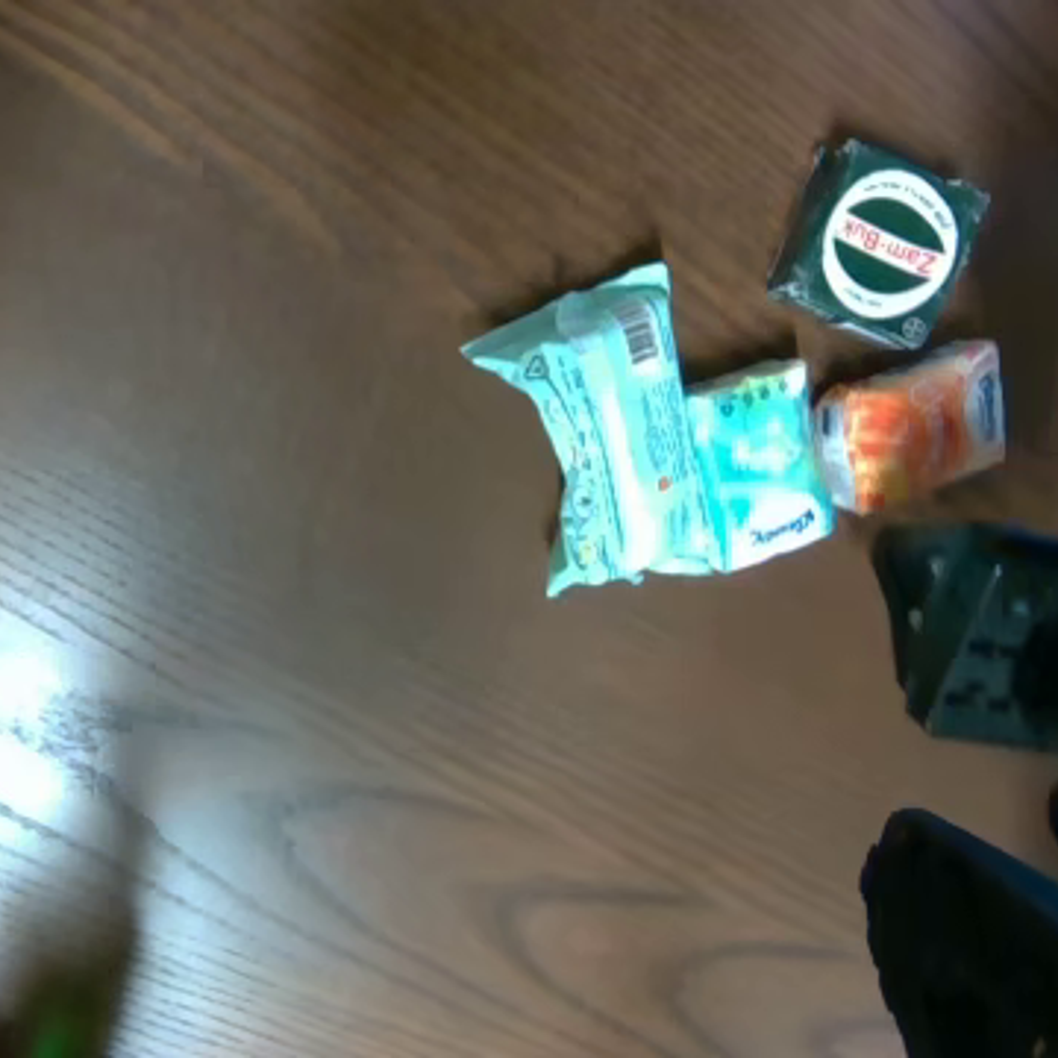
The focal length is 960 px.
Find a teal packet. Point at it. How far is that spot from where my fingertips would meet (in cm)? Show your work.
Where the fingertips would meet: at (387, 869), depth ≈ 9.5 cm
Teal packet: at (583, 354), depth ≈ 34.5 cm
Ahead = object depth - fingertip depth = 34.5 - 9.5 = 25.0 cm
Right of the fingertips ≈ 6.8 cm
Down from the fingertips ≈ -9.8 cm
Straight-line distance = sqrt(ahead^2 + right^2 + down^2) = sqrt(25.0^2 + 6.8^2 + (-9.8)^2) = 27.7 cm
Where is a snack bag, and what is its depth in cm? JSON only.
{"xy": [909, 427], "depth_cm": 36.1}
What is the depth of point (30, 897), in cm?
38.3
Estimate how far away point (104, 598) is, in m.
0.36
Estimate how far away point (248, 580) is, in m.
0.38
